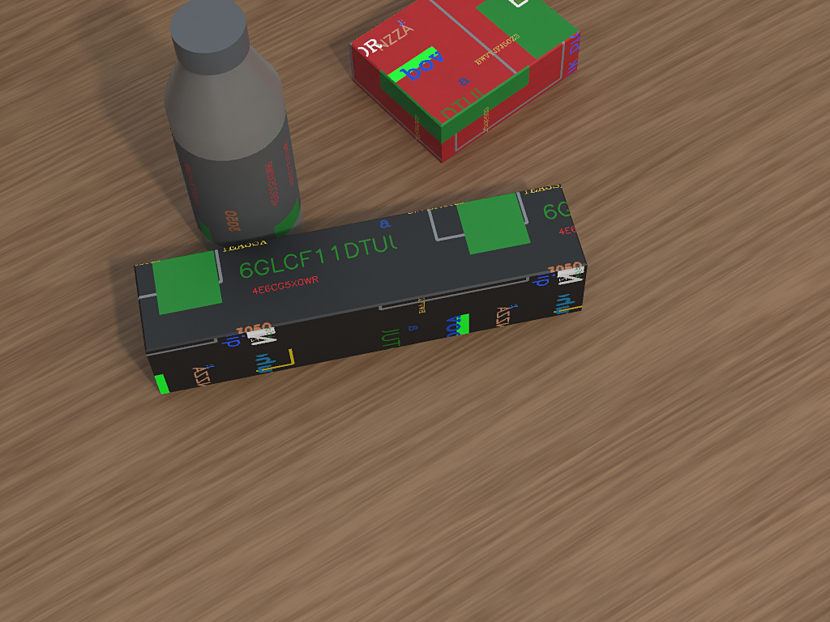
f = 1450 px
What depth does the camera see the box at (360, 288) at? A rough figure will do. Use a full sentence.

The depth of the box at (360, 288) is 622 mm.

Report the depth value at the bottle at (230, 129). A rough figure will do. Use a full sentence.

The bottle at (230, 129) lies at roughly 592 mm from the camera.

How far is the point at (102, 182) from where the picture was taken? A rough figure will do. Use a full sentence.

From the lens, the point at (102, 182) is about 705 mm away.

